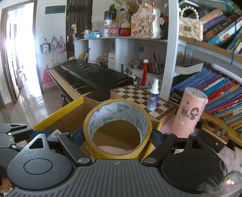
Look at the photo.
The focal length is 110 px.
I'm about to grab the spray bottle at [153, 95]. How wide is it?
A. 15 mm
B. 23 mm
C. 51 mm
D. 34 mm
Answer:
D. 34 mm
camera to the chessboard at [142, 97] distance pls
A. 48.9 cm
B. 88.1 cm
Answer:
A. 48.9 cm
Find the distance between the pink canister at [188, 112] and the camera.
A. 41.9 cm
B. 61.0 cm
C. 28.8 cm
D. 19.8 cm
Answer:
C. 28.8 cm
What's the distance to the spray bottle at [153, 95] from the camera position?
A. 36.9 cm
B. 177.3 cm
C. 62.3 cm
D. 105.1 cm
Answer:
A. 36.9 cm
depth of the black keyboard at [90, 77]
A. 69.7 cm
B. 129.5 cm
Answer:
A. 69.7 cm
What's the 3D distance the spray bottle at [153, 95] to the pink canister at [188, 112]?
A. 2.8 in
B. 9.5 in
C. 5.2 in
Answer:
C. 5.2 in
